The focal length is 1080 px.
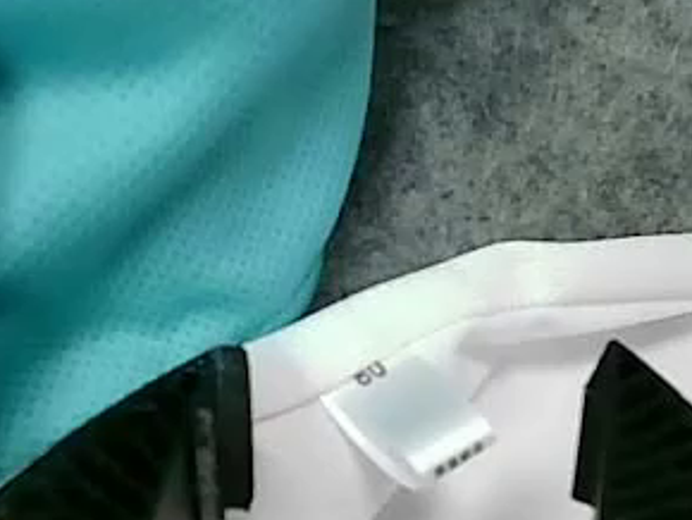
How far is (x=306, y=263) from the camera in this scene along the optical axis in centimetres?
13.5

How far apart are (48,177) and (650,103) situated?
4.12 inches

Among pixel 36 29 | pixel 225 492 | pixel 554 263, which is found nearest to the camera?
pixel 36 29

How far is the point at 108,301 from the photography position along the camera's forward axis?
0.402 feet

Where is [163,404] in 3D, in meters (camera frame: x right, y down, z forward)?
(-0.020, 0.016, 0.119)

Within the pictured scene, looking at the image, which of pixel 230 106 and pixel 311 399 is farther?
pixel 311 399

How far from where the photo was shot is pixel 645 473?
0.352ft

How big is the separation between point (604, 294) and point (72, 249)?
0.077 meters

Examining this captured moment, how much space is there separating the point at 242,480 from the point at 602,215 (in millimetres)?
78

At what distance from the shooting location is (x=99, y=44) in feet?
0.343

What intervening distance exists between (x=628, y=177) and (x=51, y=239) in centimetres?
9.9

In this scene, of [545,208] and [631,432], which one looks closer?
[631,432]

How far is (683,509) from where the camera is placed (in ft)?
0.334

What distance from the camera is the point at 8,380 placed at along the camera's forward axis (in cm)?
11.9

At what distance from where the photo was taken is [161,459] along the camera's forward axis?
0.359 ft

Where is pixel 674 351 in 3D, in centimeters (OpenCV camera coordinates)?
(4.8, 1.3, 16.2)

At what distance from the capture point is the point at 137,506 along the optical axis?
0.103 meters

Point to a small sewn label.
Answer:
(411, 428)
